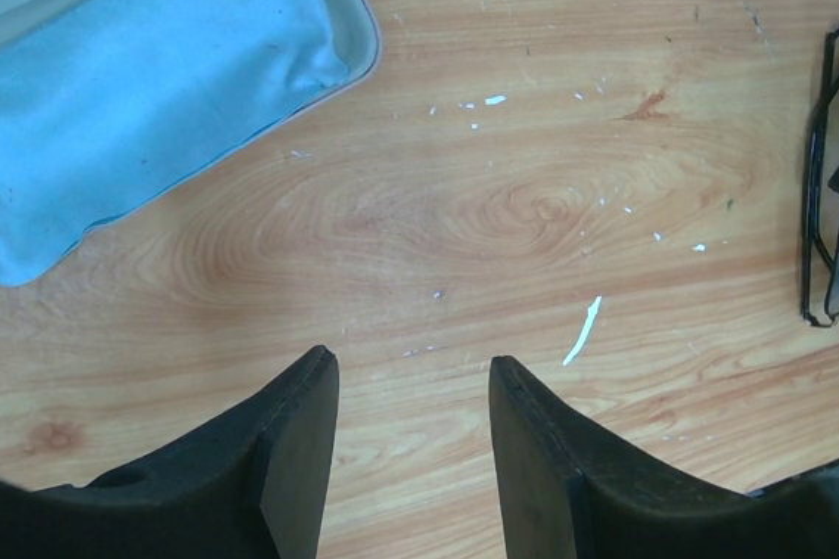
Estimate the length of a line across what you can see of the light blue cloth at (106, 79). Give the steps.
True size ≈ 5.7 cm
Endpoints: (67, 12), (168, 188)
Size in pixels = √((168 − 67)² + (188 − 12)²) = 203 px
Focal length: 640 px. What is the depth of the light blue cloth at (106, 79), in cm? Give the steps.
Distance = focal length × true size / size in pixels = 640 × 5.7 / 203 = 18.0 cm
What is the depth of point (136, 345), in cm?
21.5
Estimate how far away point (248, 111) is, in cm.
20.3
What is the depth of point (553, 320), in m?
0.27
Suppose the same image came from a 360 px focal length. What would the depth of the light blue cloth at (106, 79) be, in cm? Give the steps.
Distance = focal length × true size / size in pixels = 360 × 5.7 / 203 = 10.1 cm
